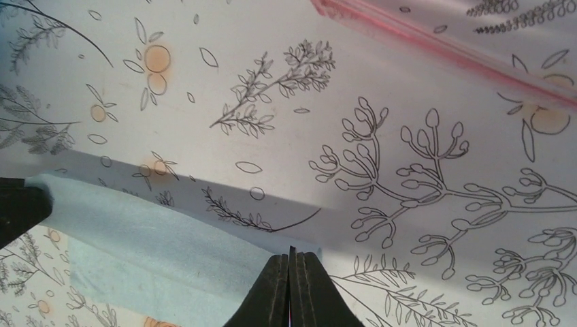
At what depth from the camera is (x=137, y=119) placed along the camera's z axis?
13.0 centimetres

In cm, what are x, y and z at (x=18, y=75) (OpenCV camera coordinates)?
(-13.5, -4.5, 14.4)

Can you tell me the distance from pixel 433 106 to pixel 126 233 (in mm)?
139

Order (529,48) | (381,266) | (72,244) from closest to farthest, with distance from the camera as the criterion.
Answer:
(529,48) < (381,266) < (72,244)

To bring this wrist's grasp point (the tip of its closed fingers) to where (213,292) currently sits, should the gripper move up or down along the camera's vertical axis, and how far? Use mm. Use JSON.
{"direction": "down", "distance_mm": 24}

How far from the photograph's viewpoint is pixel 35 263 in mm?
173

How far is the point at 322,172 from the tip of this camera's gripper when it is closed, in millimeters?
36

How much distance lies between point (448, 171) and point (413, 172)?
11mm

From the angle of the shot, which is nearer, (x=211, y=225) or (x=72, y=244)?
(x=211, y=225)

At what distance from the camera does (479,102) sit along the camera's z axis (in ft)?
0.298

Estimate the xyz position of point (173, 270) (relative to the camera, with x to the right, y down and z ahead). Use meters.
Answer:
(-0.054, 0.049, 0.135)

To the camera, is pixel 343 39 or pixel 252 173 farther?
pixel 252 173

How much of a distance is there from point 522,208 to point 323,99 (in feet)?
0.244

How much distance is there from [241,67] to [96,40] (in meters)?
0.071

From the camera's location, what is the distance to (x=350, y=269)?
0.116 m

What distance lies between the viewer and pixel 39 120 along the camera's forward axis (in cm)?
14.7

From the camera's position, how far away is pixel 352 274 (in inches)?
4.57

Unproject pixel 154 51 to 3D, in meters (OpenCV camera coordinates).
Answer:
(-0.056, -0.047, 0.120)

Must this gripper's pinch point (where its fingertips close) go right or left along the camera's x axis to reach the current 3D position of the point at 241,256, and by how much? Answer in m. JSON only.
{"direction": "left", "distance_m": 0.022}

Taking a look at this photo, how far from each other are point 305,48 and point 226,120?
4.1cm

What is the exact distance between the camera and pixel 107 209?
0.447 ft

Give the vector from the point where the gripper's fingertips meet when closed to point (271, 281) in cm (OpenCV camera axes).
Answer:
(-0.7, -0.6, -2.3)

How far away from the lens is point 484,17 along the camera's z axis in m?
0.086

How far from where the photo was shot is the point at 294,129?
0.110 metres

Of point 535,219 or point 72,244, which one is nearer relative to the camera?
point 535,219

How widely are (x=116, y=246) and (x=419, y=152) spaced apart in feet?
0.466

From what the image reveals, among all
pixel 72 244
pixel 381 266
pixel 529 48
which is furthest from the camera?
pixel 72 244
